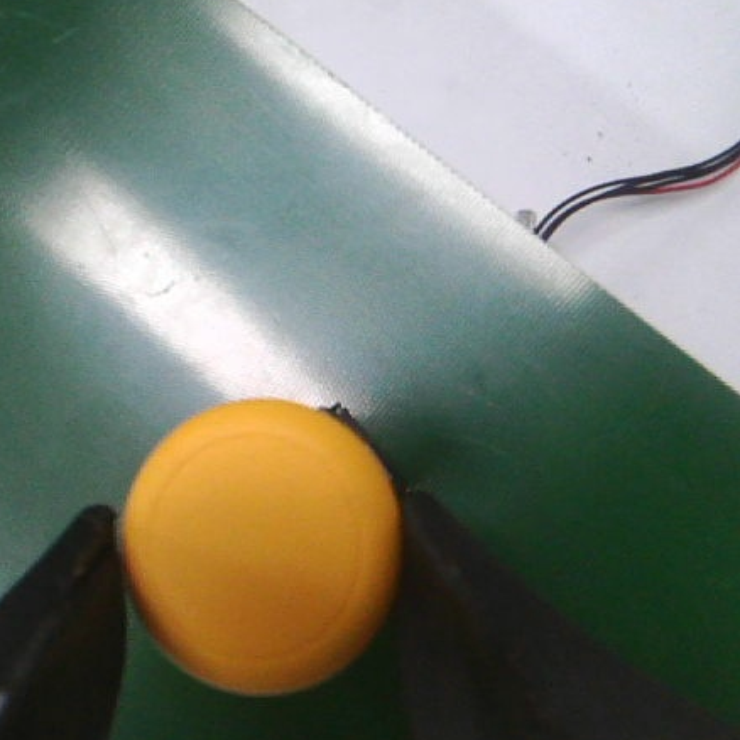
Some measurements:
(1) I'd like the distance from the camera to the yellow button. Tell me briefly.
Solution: The distance from the camera to the yellow button is 10.8 centimeters.
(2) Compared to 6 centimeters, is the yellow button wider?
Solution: nope
